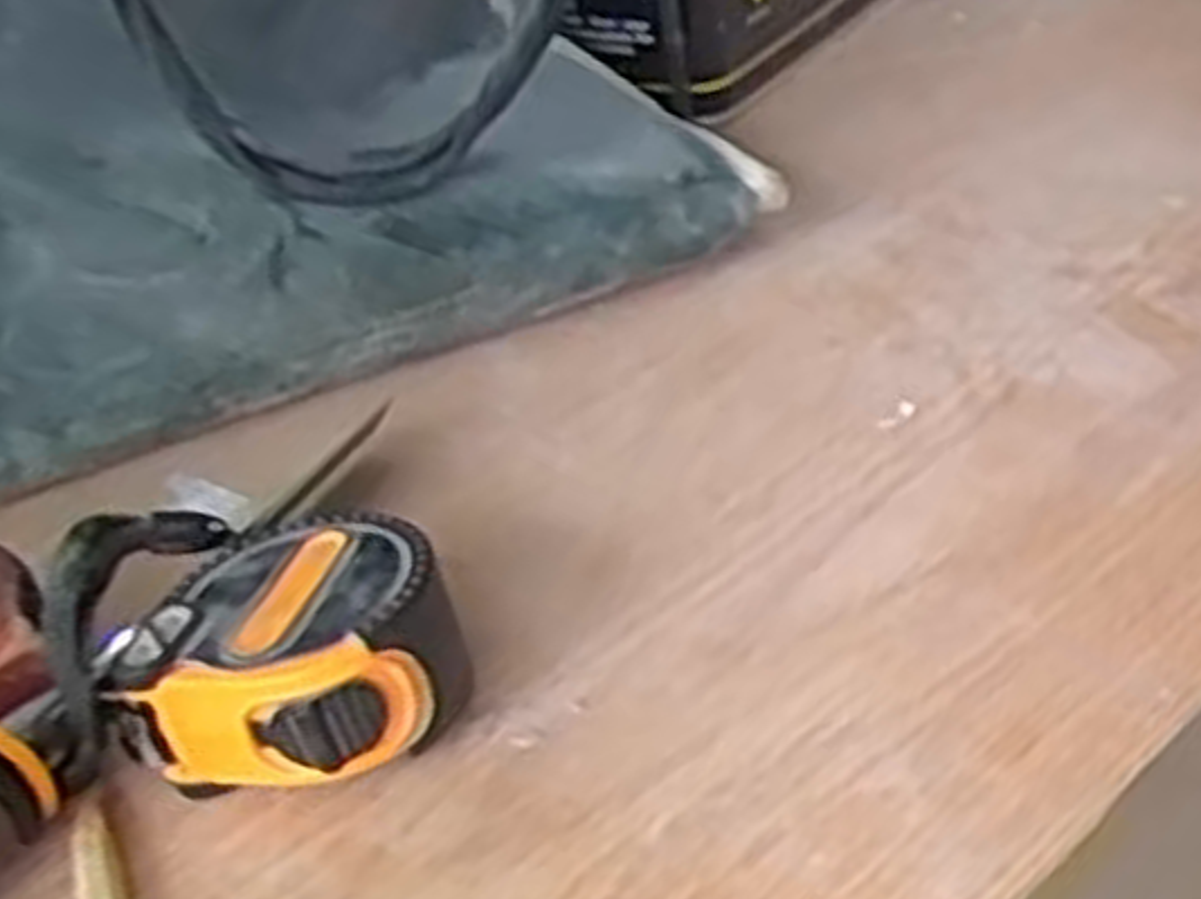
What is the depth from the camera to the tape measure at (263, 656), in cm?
36.8
